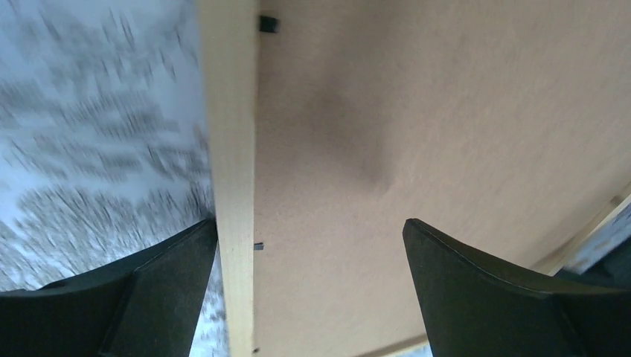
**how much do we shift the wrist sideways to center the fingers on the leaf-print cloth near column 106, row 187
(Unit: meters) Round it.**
left: 0.08

